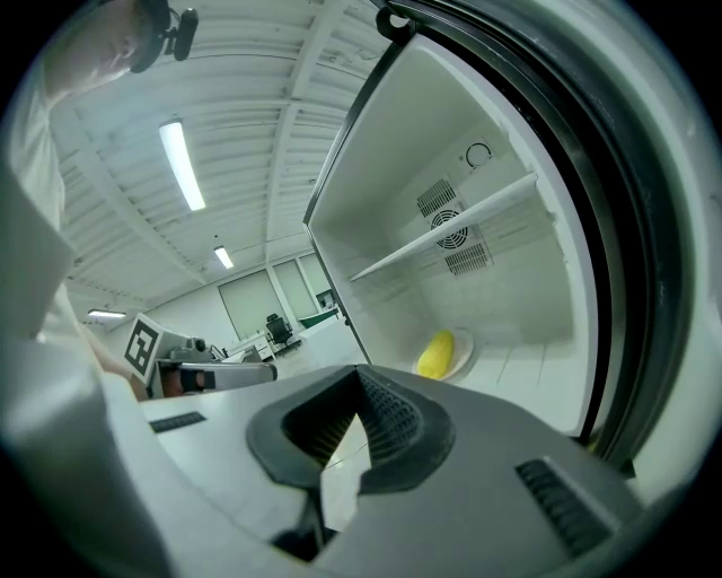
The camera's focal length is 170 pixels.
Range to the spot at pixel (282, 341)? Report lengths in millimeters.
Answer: Approximately 4501 millimeters
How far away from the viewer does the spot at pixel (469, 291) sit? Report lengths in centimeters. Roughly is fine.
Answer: Approximately 34 centimeters
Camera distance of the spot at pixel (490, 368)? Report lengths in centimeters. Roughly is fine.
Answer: Approximately 24 centimeters
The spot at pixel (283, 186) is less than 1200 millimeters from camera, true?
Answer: No
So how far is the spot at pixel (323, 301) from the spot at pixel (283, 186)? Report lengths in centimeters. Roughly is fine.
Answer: Approximately 320 centimeters
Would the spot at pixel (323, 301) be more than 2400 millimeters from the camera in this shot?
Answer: Yes
